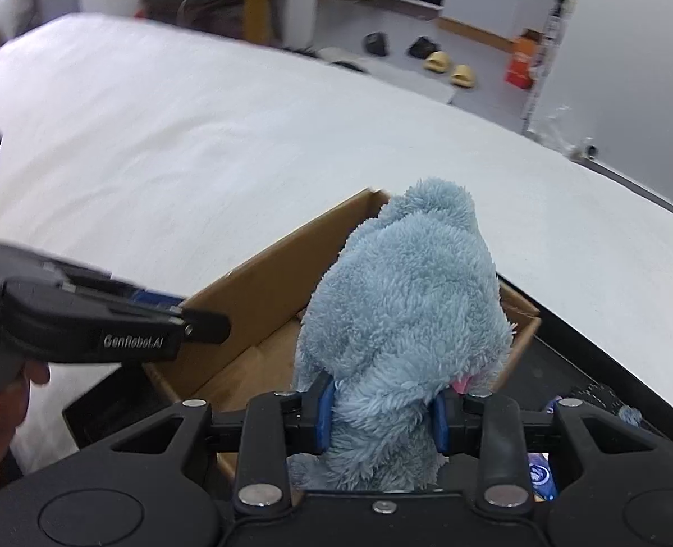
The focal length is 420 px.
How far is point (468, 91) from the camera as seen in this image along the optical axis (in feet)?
5.550

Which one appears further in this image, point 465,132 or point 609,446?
point 465,132

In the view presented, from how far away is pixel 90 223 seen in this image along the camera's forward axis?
0.392 meters

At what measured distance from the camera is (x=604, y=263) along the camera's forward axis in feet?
1.374

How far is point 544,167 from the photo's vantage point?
0.533 metres

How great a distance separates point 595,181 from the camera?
1.740 ft

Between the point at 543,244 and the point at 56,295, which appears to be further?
the point at 543,244

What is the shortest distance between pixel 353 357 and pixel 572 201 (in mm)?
499

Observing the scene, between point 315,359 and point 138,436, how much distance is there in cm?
6.0

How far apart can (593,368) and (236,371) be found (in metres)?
0.292

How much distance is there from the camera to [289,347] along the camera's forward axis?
0.991 feet

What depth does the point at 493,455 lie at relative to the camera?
65mm

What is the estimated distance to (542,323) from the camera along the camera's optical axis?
1.076 ft

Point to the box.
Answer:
(255, 319)

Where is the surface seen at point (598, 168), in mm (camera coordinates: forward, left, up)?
(1285, -956, 394)

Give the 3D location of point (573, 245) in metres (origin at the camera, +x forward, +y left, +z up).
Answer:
(0.432, -0.277, 0.034)

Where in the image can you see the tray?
(672, 432)

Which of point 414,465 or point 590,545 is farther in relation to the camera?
point 414,465

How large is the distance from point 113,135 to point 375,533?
0.595m

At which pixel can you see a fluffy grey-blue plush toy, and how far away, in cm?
(406, 308), 11.4 cm
